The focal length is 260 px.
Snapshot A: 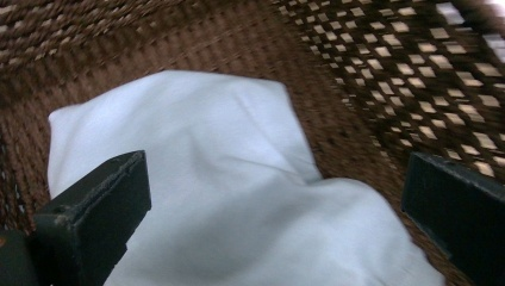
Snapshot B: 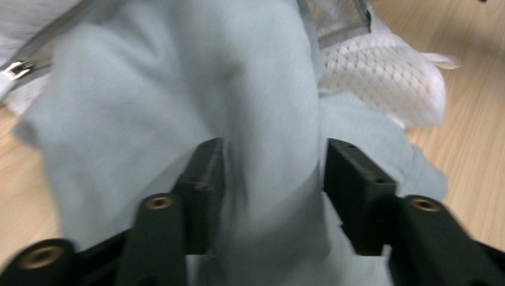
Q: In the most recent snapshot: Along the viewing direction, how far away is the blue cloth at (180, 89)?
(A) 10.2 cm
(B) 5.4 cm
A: (A)
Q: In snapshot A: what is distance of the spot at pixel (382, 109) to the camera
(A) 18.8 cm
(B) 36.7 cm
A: (A)
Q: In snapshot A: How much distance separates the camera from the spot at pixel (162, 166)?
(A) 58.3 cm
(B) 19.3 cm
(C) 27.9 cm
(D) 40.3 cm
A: (B)
